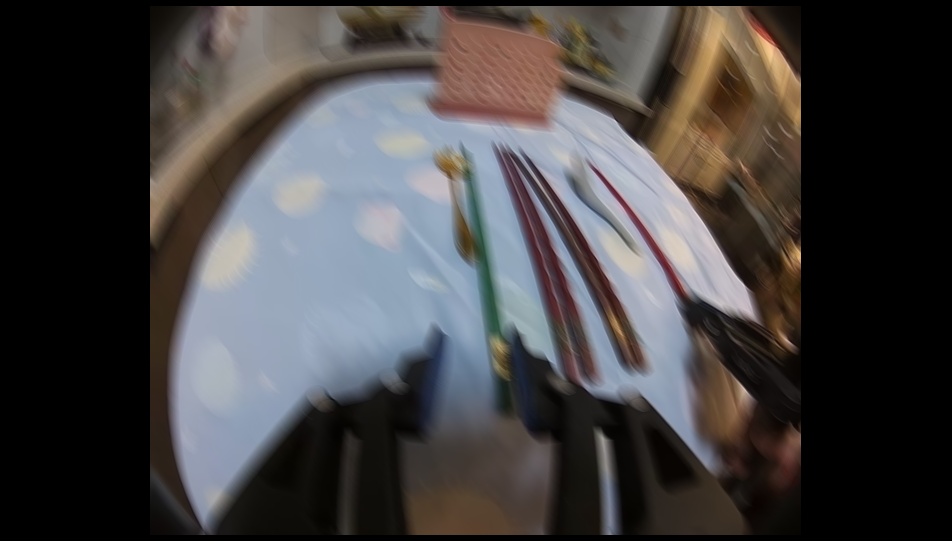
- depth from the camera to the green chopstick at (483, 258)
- 0.160 m
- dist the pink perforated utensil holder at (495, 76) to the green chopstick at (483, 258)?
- 0.267 m
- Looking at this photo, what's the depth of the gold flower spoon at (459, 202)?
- 0.190 m
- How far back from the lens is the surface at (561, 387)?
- 0.073 m
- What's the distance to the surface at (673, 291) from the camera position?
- 0.182 m
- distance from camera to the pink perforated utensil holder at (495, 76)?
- 0.257 m
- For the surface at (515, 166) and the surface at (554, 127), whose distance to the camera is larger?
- the surface at (554, 127)
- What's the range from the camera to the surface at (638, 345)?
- 0.137 m
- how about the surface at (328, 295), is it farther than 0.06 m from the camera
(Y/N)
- Y
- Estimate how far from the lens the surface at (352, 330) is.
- 0.120 m
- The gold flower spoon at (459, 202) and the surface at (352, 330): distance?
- 0.122 m
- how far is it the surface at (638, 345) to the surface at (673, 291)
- 0.094 m
